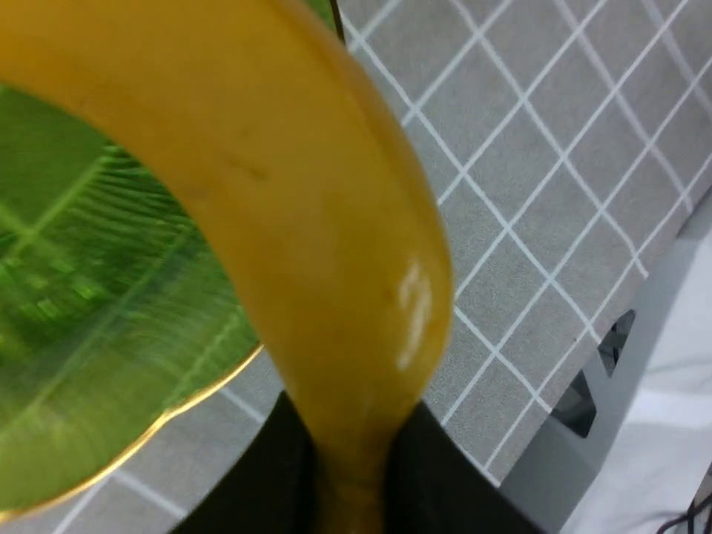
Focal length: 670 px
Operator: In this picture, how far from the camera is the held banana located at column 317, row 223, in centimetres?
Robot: 8.9 cm.
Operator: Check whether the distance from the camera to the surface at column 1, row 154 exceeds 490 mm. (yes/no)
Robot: No.
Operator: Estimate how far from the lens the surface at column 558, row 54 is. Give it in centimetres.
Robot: 32.8 cm.
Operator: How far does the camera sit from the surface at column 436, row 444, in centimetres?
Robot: 9.4 cm.
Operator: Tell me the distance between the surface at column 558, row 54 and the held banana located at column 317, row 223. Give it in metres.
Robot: 0.278 m.
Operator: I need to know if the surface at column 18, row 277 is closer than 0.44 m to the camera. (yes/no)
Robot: Yes.
